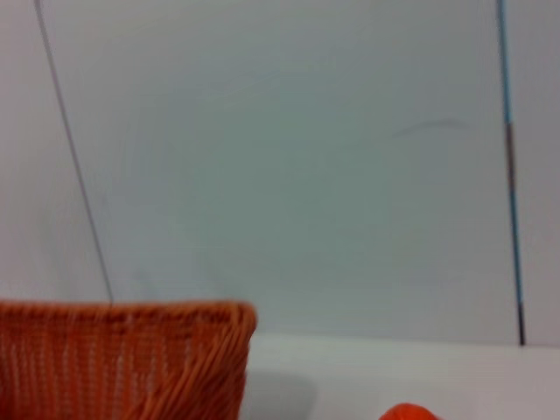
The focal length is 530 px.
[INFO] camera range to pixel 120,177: 22.8in.
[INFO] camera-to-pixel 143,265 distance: 24.0in.
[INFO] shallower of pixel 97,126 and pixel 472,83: Pixel 472,83.
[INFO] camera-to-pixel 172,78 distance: 20.3in.
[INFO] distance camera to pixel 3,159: 24.6in.
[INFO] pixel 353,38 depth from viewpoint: 17.6in.
